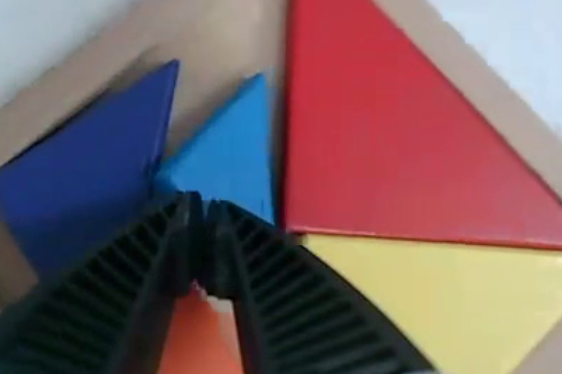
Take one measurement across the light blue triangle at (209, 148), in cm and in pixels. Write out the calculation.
Physical span ~ 2.0 cm
Opposite edges: (176, 150), (269, 147)
Span in pixels = sqrt((269 - 176)**2 + (150 - 147)**2) = 93 px
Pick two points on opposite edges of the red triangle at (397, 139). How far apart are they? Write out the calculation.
Physical span ~ 4.8 cm
Opposite edges: (300, 231), (454, 87)
Span in pixels = sqrt((454 - 300)**2 + (231 - 87)**2) = 211 px
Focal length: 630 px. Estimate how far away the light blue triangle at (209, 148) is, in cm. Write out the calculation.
Depth = focal length * physical span / span in pixels = 630 * 2.0 / 93 = 13.5 cm
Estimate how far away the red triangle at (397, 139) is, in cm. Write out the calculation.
Depth = focal length * physical span / span in pixels = 630 * 4.8 / 211 = 14.3 cm
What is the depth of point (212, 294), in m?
0.118
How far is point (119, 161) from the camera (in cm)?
13.3
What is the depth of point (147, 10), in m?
0.144
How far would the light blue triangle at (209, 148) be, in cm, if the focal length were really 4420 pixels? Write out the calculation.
Depth = focal length * physical span / span in pixels = 4420 * 2.0 / 93 = 95.1 cm
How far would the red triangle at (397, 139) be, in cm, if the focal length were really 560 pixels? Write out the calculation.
Depth = focal length * physical span / span in pixels = 560 * 4.8 / 211 = 12.7 cm
